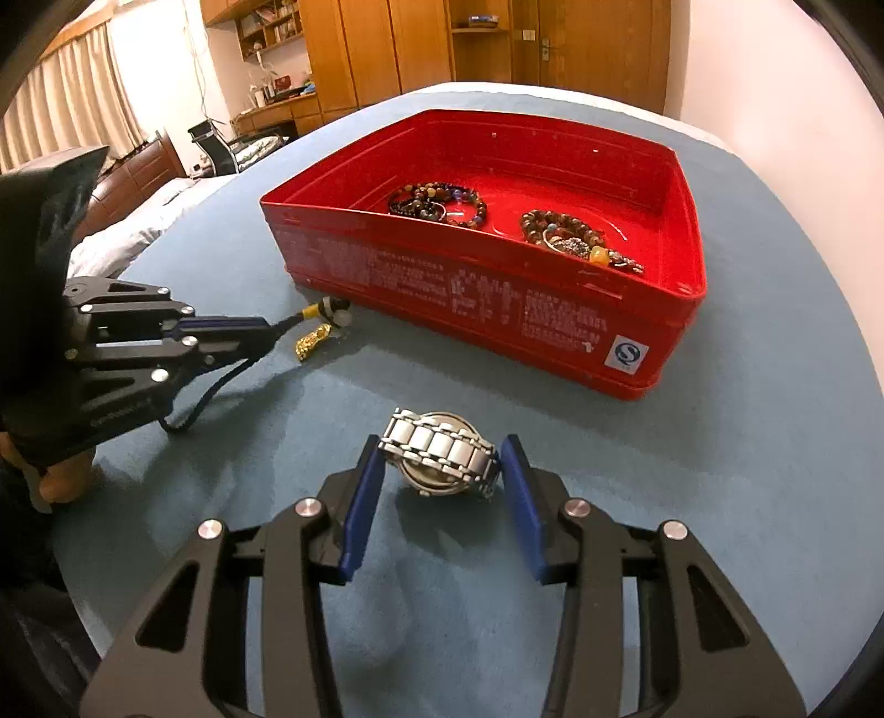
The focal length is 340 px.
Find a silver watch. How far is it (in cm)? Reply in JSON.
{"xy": [437, 449], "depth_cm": 10.9}
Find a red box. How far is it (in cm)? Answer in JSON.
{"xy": [603, 327], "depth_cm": 12.4}
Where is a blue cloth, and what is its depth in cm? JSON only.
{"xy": [440, 624], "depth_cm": 9.7}
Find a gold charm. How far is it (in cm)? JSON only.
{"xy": [308, 342], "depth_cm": 18.1}
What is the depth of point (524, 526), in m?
0.081
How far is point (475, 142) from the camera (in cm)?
29.5
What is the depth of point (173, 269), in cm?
27.8
